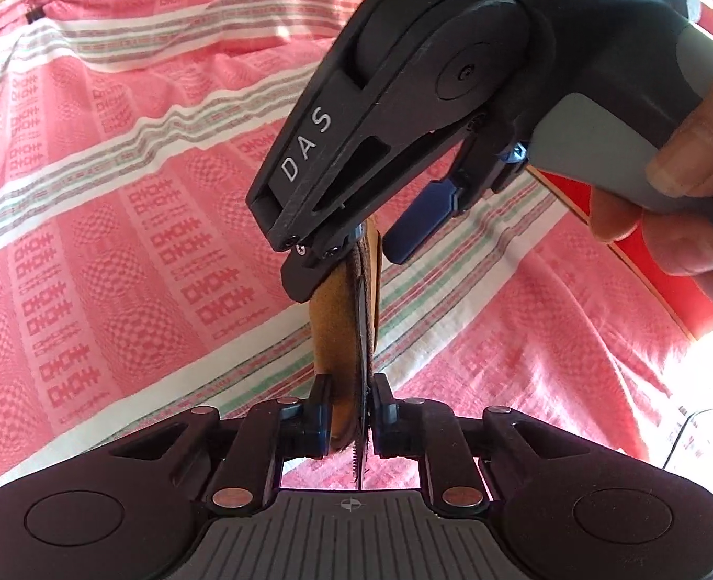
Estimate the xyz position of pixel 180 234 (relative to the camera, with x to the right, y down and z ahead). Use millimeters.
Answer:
(-123, -39, 253)

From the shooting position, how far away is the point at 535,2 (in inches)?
2.26

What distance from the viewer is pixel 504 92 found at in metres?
0.084

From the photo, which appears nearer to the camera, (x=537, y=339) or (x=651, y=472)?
(x=651, y=472)

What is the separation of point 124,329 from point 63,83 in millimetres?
337

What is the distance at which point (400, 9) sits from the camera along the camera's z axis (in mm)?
57

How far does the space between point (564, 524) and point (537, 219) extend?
0.997 ft

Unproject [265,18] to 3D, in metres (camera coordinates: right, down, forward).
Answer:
(-0.123, -0.373, 0.431)

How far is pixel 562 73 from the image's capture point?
0.225ft

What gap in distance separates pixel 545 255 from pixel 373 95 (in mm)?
264

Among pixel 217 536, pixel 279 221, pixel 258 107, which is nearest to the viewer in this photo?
pixel 217 536

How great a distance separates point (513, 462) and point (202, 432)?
2.76 inches

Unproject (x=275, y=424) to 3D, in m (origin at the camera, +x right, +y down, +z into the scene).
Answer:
(-0.020, 0.034, 0.093)

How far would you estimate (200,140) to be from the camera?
0.309m

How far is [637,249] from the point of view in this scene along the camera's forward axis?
0.284 m

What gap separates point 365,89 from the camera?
0.222ft

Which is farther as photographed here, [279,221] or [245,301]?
[245,301]

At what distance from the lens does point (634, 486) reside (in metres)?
0.051

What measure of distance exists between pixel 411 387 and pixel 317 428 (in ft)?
0.408

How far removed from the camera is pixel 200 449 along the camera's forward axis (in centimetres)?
7.8

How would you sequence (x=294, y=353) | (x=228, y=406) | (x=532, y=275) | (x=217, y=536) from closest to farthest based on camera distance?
(x=217, y=536)
(x=228, y=406)
(x=294, y=353)
(x=532, y=275)

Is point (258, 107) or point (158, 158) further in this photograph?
point (258, 107)

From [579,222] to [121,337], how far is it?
1.224ft
